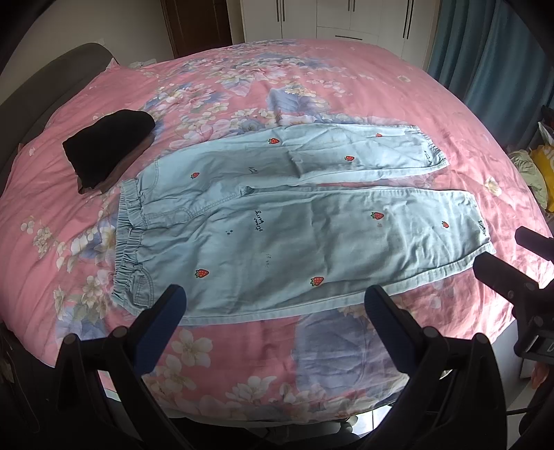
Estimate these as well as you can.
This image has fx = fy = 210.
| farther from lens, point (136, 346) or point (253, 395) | Point (253, 395) |
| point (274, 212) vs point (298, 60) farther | Point (298, 60) |
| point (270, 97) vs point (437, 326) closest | Point (437, 326) |
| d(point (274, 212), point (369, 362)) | 25cm |
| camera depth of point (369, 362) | 21cm |
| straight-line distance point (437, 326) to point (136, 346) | 33cm |
